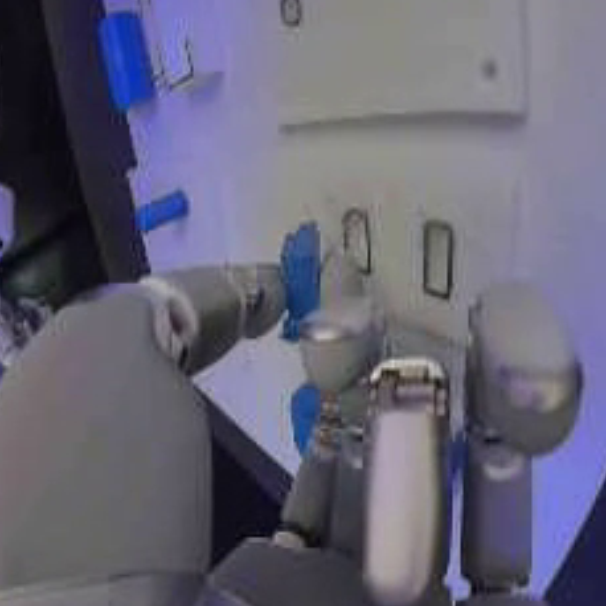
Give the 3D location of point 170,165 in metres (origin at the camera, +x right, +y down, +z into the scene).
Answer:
(-0.100, -0.086, 0.261)

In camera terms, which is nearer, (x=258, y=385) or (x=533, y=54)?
(x=533, y=54)

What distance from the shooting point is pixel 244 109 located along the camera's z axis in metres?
0.184

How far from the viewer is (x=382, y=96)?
0.122 metres

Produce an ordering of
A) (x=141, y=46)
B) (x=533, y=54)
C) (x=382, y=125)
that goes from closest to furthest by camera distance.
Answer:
1. (x=533, y=54)
2. (x=382, y=125)
3. (x=141, y=46)

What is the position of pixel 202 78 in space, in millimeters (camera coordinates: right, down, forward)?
(-54, -103, 186)

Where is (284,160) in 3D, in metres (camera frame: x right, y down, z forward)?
(-0.008, -0.057, 0.175)

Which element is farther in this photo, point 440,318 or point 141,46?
point 141,46

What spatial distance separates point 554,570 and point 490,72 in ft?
0.553

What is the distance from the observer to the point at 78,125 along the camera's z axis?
453mm

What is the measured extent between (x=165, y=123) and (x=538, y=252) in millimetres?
250

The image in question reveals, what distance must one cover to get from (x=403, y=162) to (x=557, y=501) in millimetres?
127

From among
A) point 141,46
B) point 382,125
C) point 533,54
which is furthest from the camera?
point 141,46

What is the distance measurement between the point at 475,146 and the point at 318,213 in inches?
2.99

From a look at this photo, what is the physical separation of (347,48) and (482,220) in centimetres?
6.9

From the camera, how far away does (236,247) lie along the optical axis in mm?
229

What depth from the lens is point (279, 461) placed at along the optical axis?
313 millimetres

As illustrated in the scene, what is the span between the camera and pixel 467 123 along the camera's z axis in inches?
4.35

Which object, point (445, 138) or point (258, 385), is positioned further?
point (258, 385)

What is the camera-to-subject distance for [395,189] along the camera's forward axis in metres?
0.134

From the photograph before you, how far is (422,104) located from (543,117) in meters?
0.039

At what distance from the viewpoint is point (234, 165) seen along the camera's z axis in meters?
0.205

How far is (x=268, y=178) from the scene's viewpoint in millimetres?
187
